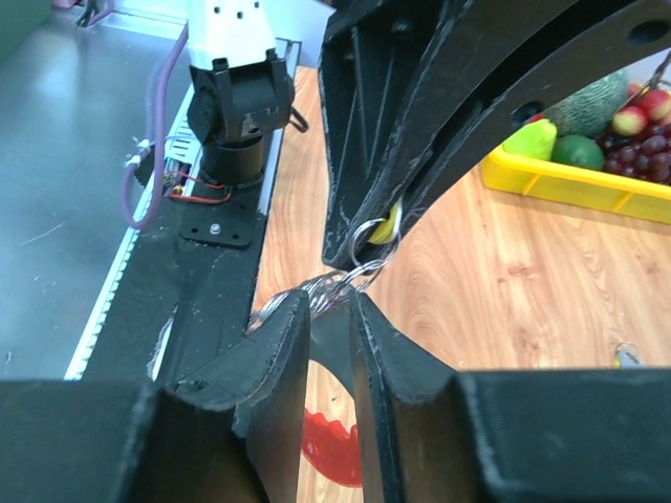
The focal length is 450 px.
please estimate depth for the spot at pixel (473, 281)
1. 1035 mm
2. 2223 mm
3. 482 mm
3.
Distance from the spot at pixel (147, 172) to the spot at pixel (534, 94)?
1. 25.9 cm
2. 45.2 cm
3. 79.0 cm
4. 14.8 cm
2.
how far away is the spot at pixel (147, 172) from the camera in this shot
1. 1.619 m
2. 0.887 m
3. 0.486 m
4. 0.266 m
3.
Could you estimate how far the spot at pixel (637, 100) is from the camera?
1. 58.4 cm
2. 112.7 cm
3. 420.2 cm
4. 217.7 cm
1.
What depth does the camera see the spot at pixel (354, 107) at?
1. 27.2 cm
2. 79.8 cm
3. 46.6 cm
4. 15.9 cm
4.
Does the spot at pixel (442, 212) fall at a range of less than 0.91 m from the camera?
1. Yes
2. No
1.
